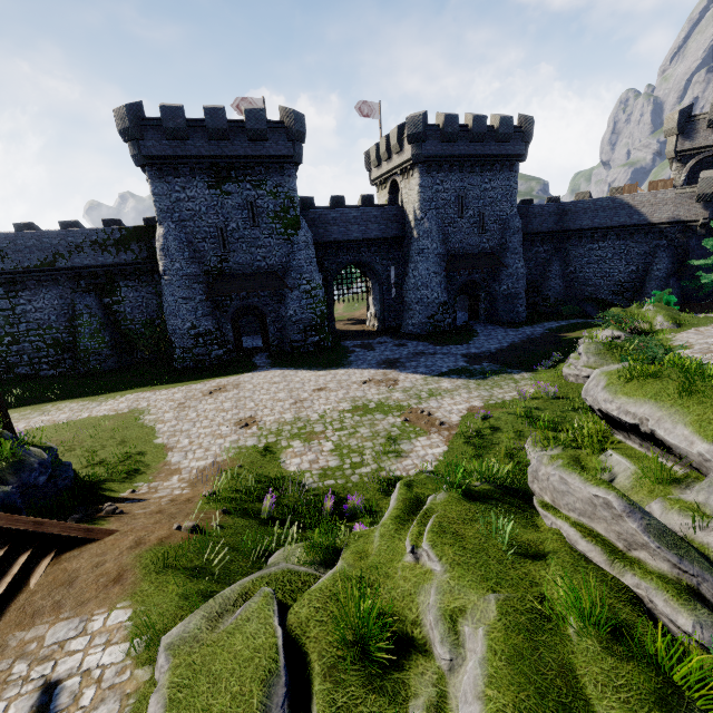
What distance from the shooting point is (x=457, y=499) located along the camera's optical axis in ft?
22.5

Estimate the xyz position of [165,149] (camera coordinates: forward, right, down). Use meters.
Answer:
(23.14, -12.40, -13.41)

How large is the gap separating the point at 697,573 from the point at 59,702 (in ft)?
28.0

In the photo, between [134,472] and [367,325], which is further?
[367,325]

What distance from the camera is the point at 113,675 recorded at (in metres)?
4.80

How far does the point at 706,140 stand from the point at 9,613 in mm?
48115

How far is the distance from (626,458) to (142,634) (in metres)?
10.2

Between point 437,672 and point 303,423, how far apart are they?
39.6 feet

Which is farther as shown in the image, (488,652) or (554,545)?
(554,545)

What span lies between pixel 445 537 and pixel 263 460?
29.6ft

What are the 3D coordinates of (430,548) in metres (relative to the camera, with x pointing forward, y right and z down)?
(5.46, 1.13, 2.94)

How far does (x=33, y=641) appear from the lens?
537cm

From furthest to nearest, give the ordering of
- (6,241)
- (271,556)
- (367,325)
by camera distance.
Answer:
(367,325) → (6,241) → (271,556)

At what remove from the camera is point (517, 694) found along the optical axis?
3436 millimetres

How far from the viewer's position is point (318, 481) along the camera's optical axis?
11.6 metres

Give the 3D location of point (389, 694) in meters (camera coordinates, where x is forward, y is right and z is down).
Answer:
(4.13, 0.38, 3.92)

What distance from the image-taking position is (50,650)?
205 inches

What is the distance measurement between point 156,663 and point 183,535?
3273 millimetres

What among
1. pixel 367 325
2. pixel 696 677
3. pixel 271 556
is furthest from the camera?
pixel 367 325

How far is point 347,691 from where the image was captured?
4152mm

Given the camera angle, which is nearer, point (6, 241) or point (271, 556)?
point (271, 556)

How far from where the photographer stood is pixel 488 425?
45.8 feet

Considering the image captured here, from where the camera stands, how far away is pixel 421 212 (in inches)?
1177
